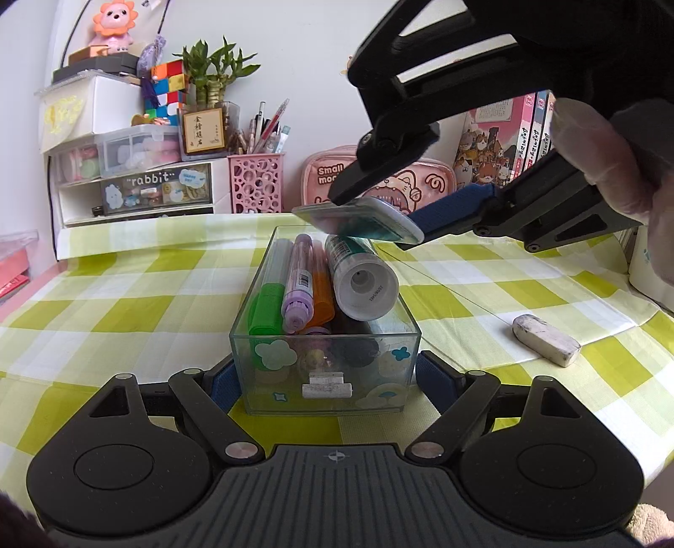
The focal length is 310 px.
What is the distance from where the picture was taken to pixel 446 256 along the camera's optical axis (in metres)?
0.33

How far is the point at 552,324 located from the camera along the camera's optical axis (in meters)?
0.20

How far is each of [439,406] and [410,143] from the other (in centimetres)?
9.6

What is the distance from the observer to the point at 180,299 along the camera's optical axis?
22.6cm

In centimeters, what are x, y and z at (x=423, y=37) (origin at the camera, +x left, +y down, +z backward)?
(-2.3, -6.5, -6.1)

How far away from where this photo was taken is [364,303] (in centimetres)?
12.4

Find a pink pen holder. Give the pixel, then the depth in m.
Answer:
[256,184], 0.407 m

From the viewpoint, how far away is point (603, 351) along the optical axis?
16.1 centimetres

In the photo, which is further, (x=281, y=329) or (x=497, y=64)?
(x=281, y=329)

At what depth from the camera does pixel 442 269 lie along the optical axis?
29.1 cm

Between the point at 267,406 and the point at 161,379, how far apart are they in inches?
2.61

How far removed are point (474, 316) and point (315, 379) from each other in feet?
0.47

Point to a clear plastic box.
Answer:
[324, 371]

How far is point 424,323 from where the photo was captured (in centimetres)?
20.3

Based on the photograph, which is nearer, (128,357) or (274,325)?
(274,325)

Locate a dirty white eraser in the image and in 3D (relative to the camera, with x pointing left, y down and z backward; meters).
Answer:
(546, 339), at (-0.131, 0.034, -0.162)

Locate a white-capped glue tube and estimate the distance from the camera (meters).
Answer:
(362, 283), 0.124 meters

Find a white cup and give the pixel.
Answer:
(649,270)

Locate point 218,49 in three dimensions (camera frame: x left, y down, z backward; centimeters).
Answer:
(16.6, -33.2, -33.1)

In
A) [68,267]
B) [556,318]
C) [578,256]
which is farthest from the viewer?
[578,256]

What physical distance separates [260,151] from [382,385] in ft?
1.21

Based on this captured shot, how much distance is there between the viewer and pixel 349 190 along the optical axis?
0.12 meters
